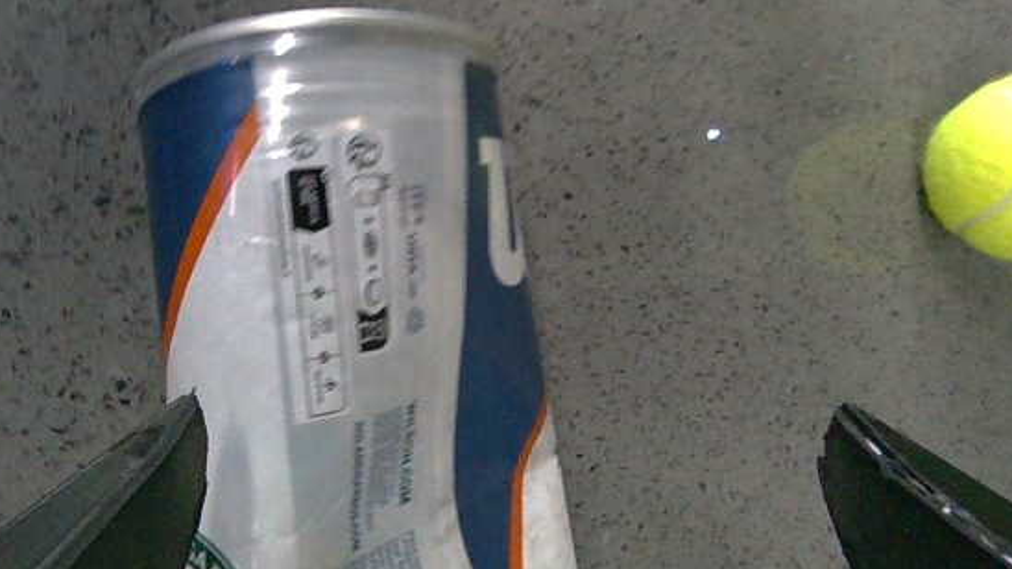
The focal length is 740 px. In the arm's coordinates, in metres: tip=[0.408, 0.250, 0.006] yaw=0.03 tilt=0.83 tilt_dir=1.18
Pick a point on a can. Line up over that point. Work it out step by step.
Can: at (383, 547)
Where the gripper would land: (414, 419)
Error right in the picture ≈ -0.004 m
Error up in the picture ≈ -0.022 m
Picture right, in the arm's axes = (cos(yaw), sin(yaw)) = (cos(0.03), sin(0.03)) = (1.000, 0.030)
Picture up, in the arm's axes = (-sin(yaw), cos(yaw)) = (-0.030, 1.000)
Move = error right × picture right + error up × picture up = -0.004 × (1.000, 0.030) + (-0.022) × (-0.030, 1.000) = (-0.003, -0.022) m
Goal = tip + move = (0.408, 0.250) + (-0.003, -0.022) = (0.405, 0.228) m
Distance to move = √((-0.003)² + (-0.022)²) = 0.022 m
Lined up to begin with (within 0.02 m)? 0.022 ≥ 0.02, so no
